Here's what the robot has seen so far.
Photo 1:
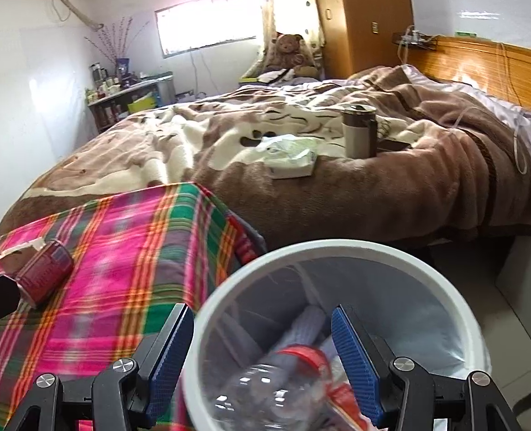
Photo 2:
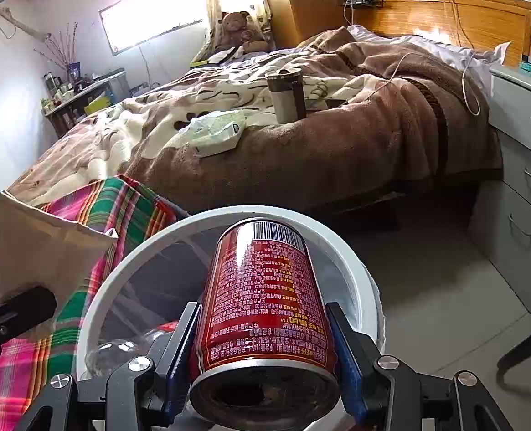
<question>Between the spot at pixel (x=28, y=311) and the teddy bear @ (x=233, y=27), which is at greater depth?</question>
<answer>I'd go with the teddy bear @ (x=233, y=27).</answer>
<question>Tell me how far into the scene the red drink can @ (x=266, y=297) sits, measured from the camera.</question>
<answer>Around 0.090 m.</answer>
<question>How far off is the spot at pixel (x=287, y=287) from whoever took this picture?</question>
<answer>Maybe 0.096 m.</answer>
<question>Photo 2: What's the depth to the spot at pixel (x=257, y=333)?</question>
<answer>0.078 m or so.</answer>
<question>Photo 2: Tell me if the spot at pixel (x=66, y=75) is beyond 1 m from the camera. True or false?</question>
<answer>true</answer>
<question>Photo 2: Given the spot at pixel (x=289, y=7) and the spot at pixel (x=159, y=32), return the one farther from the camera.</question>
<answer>The spot at pixel (x=159, y=32) is deeper.</answer>
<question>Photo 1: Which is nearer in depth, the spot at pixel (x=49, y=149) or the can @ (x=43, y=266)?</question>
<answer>The can @ (x=43, y=266) is closer.</answer>
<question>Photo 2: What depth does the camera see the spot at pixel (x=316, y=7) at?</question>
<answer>That's 1.516 m.</answer>
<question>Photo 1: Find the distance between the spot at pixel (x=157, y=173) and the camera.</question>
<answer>The camera is 0.647 m from the spot at pixel (x=157, y=173).</answer>
